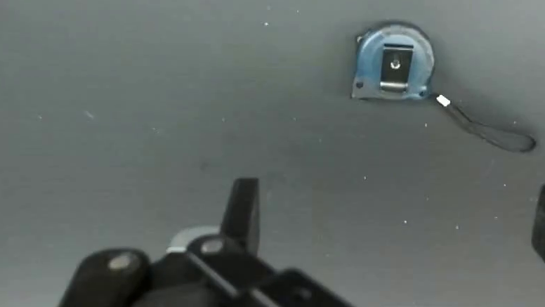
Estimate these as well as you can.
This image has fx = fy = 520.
(1) Where along the depth axis is the tape at (370, 65), counting from the camera? Measure in cm. A rough figure will do. Don't use digits.
Solution: Thirty-nine centimetres
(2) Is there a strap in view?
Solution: Yes, a dark wrist strap.
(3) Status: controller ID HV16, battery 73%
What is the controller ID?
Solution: The controller ID is HV16.
(4) whether point (510, 62) is farther from the viewer than point (71, 41)
True or false?
Solution: False
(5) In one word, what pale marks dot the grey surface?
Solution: Specks
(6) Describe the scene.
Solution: A blue tape measure with a metal clip and a dark looped strap lies on a plain grey surface. Black gripper parts show at the bottom and right edge of the photo. The surface is otherwise empty apart from small pale specks.
